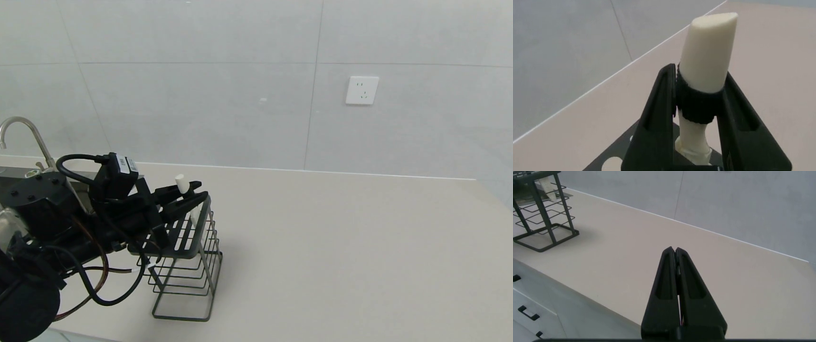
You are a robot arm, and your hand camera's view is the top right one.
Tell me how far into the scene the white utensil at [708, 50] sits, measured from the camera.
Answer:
~8.6 centimetres
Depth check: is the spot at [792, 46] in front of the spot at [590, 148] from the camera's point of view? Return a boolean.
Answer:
false
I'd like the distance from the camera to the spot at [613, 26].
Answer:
~57.4 centimetres
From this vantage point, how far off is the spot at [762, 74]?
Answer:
~50.4 centimetres
